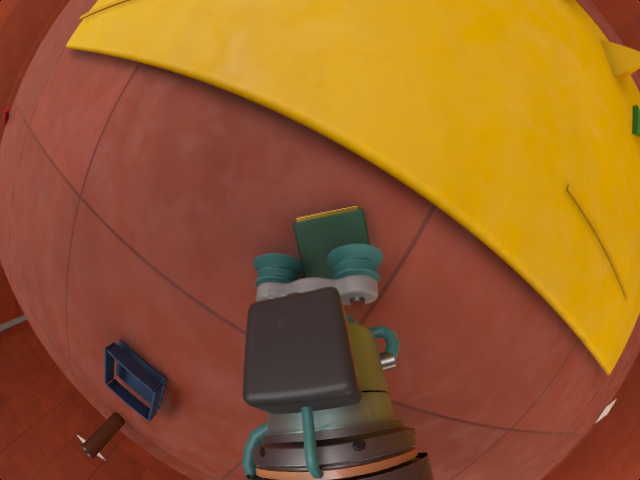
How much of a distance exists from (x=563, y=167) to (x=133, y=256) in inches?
15.18

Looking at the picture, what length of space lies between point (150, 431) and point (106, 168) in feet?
1.112

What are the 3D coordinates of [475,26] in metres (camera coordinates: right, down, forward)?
(0.132, -0.181, 0.115)

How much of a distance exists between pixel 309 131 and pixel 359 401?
15.2 cm

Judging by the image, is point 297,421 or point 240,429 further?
point 240,429

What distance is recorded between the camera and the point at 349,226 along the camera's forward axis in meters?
0.149

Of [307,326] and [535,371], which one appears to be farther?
[535,371]

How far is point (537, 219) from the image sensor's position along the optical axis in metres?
0.132

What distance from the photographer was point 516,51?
114mm

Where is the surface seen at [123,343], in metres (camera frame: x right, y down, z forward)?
(-0.204, 0.108, 0.175)

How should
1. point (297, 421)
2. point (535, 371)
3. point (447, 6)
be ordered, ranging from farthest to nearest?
point (535, 371) > point (447, 6) > point (297, 421)

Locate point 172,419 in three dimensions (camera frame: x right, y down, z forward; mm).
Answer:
(-174, 212, 190)

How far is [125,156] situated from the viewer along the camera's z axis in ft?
0.513

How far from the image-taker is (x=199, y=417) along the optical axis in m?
0.185

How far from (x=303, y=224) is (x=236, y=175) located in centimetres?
5.9

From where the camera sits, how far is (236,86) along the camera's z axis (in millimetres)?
131

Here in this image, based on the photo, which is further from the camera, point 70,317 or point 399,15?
point 70,317

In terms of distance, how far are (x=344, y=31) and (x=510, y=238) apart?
7.40 inches

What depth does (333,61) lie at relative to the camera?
0.127 meters

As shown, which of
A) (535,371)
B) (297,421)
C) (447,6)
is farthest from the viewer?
(535,371)

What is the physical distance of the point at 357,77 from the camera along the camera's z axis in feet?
0.419

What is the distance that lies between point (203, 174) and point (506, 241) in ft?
0.734

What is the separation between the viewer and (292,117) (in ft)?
0.446
